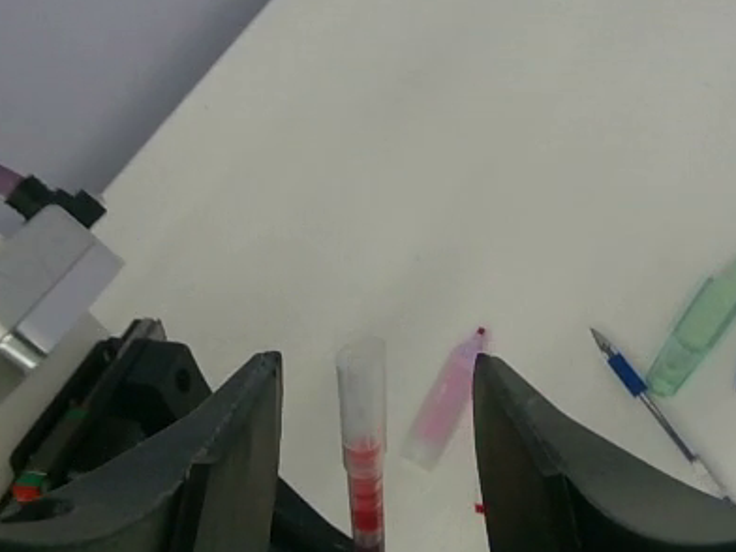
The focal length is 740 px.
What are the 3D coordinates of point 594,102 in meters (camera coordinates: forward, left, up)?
(0.554, -0.172, 0.132)

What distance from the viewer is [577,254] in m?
0.513

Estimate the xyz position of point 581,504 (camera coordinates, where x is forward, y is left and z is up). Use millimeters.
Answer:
(75, -22, -23)

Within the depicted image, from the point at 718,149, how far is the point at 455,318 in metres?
0.219

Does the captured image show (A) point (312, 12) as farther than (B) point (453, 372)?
Yes

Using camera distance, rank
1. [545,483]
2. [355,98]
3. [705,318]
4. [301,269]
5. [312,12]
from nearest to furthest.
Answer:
[545,483] → [705,318] → [301,269] → [355,98] → [312,12]

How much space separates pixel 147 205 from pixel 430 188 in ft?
0.868

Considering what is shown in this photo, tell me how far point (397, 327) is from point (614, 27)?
29.3cm

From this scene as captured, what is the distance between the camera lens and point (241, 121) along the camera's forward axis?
0.667 meters

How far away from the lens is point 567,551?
7.2cm

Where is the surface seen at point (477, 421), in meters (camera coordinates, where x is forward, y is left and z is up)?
(0.135, -0.020, -0.027)

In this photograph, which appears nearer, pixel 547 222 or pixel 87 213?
pixel 87 213

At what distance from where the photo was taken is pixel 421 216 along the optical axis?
1.860 ft

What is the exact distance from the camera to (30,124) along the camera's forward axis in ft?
2.118

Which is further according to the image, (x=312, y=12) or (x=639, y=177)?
(x=312, y=12)

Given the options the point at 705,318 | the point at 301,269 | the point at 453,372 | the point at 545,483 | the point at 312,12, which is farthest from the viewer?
the point at 312,12

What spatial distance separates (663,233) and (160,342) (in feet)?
1.252

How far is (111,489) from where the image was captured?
81mm

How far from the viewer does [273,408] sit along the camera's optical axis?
0.441 ft

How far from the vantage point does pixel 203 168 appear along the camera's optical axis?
661 mm

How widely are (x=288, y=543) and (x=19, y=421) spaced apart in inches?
3.70

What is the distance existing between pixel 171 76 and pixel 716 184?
505 millimetres

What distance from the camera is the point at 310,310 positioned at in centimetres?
56.8
